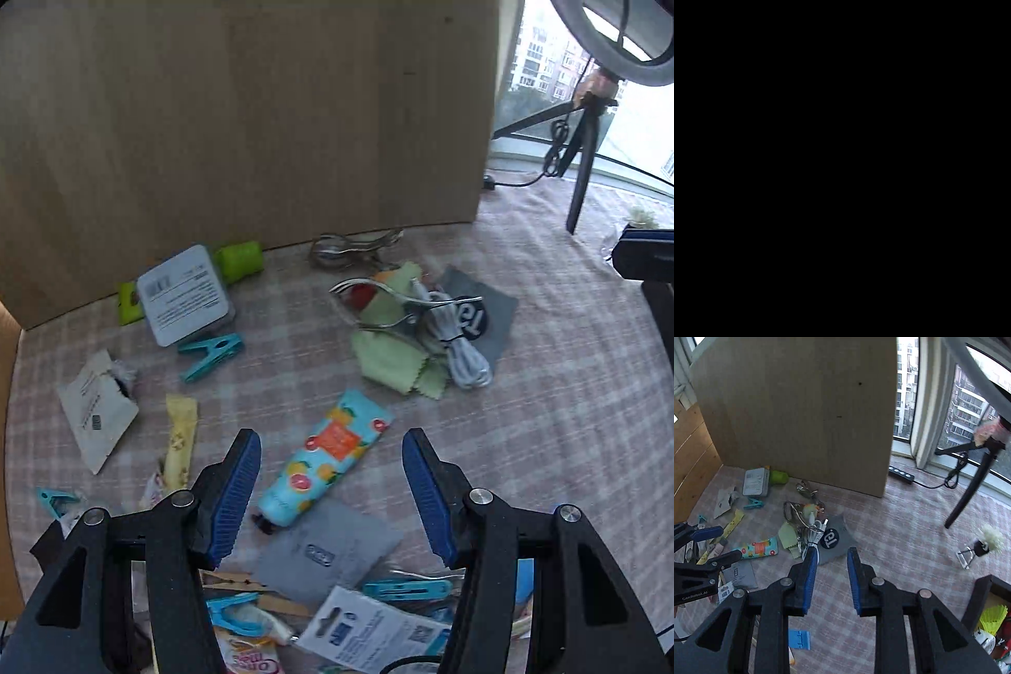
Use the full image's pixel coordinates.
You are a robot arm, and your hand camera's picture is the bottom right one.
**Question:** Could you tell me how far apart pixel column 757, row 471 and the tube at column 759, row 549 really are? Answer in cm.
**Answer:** 18.0 centimeters

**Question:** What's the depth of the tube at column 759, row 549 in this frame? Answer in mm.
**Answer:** 268 millimeters

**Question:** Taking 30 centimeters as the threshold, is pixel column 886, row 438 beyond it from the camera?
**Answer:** no

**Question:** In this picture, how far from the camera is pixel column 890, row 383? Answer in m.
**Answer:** 0.153 meters

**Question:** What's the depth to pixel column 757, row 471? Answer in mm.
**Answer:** 328 millimeters

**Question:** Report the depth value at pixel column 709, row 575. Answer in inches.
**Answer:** 4.6 inches

